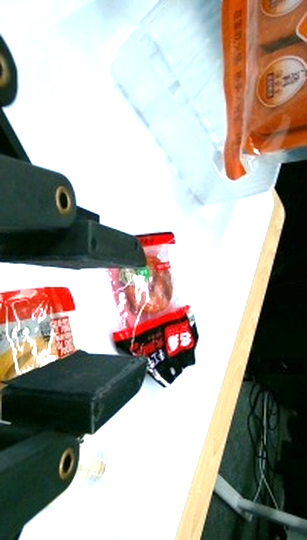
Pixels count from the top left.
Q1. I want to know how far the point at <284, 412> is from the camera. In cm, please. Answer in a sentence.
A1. I'd estimate 206.6 cm.

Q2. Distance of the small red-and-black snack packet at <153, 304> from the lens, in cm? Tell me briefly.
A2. Roughly 32.9 cm.

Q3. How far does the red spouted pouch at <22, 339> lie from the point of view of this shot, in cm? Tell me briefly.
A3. 22.9 cm, roughly.

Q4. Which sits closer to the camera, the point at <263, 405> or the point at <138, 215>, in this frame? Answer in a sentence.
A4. It's the point at <138, 215>.

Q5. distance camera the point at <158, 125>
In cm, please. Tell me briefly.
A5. Maybe 39.7 cm.

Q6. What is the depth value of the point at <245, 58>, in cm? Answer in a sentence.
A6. Its depth is about 28.3 cm.

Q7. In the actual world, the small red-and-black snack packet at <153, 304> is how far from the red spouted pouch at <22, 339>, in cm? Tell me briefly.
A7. 13.7 cm

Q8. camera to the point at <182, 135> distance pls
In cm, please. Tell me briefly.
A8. Maybe 39.0 cm.

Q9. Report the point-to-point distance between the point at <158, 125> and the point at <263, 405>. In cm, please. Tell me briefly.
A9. Approximately 186.6 cm.

